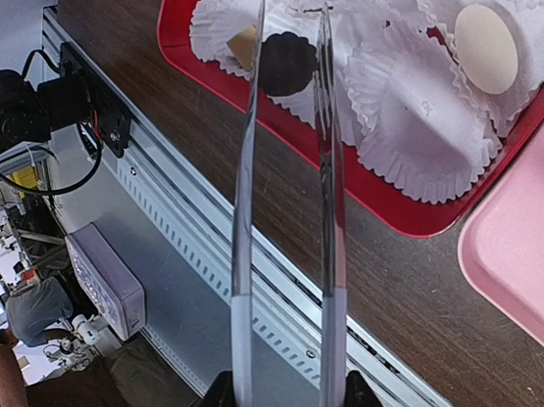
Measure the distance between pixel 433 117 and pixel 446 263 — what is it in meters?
0.09

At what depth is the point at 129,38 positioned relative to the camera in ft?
0.92

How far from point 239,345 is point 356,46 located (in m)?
0.13

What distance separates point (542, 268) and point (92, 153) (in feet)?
1.70

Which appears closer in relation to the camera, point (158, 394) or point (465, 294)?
point (465, 294)

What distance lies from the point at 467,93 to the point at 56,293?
121.63 inches

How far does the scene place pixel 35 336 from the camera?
7.106ft

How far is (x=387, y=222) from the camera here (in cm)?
12.9

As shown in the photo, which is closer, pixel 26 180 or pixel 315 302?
pixel 315 302

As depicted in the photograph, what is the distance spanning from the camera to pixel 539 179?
126 mm

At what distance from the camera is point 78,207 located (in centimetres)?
59.5

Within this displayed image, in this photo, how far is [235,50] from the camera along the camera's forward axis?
185 mm

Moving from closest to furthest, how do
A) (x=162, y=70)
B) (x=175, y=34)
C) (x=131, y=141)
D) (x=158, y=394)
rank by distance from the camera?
(x=175, y=34), (x=162, y=70), (x=131, y=141), (x=158, y=394)

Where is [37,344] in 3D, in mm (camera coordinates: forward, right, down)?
(2148, -1988, 1177)

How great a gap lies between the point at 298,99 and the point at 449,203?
90 mm

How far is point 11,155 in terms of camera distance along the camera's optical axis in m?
0.53

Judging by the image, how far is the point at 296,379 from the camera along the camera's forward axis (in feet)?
1.13

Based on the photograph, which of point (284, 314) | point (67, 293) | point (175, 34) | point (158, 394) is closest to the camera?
point (175, 34)

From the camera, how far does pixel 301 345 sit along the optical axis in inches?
12.11

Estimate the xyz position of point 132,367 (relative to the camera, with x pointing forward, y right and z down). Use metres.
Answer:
(0.729, -0.359, 0.417)

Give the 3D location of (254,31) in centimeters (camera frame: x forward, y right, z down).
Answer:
(17.6, -1.1, -10.0)

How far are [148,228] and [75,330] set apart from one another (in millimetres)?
460

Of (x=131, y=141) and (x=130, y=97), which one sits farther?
(x=131, y=141)
